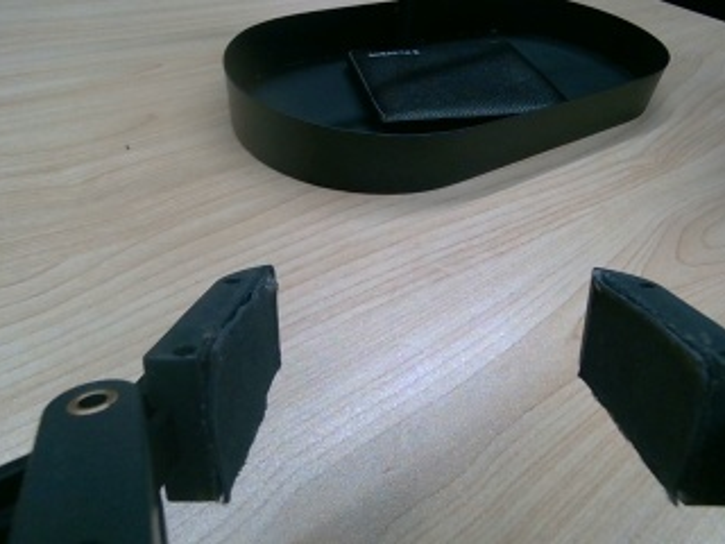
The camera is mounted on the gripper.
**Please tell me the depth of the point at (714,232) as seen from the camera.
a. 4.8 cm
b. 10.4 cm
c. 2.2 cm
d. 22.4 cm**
d. 22.4 cm

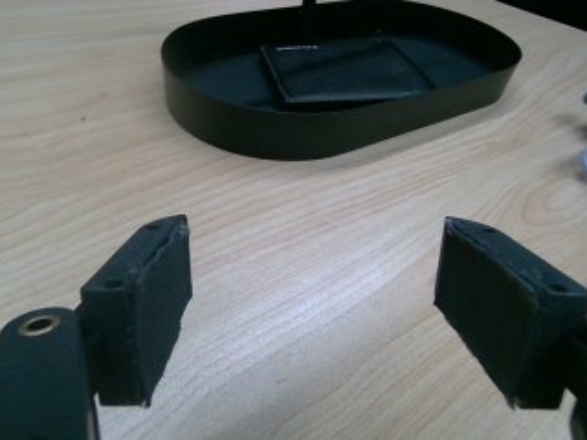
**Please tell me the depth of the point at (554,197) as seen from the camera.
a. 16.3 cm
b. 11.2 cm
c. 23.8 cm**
c. 23.8 cm

